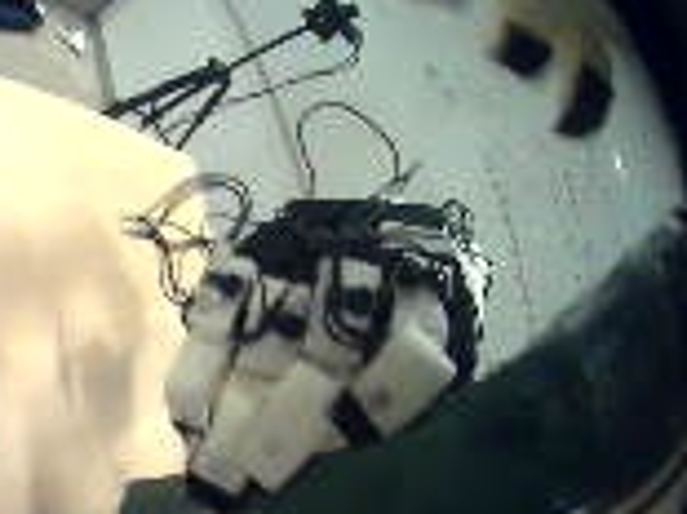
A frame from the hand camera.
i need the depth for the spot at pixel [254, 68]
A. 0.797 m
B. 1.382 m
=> B. 1.382 m
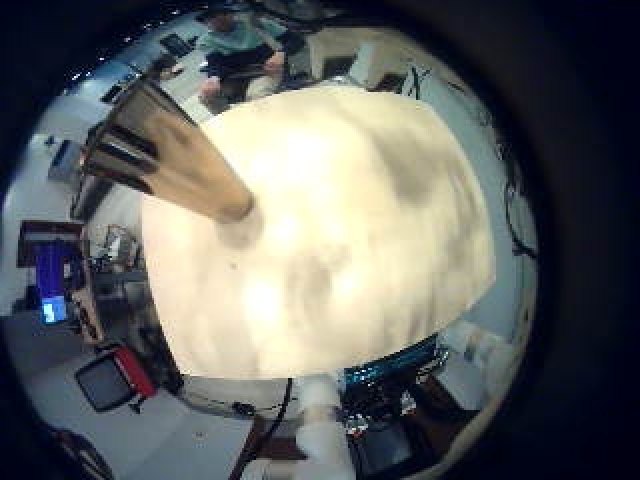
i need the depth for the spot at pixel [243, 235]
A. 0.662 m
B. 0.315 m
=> B. 0.315 m
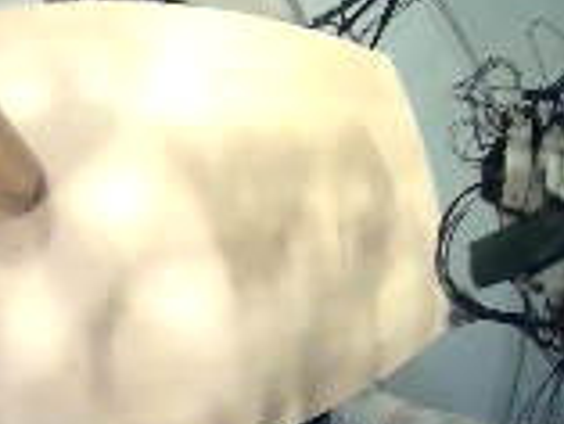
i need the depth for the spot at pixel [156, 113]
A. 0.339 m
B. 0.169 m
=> A. 0.339 m
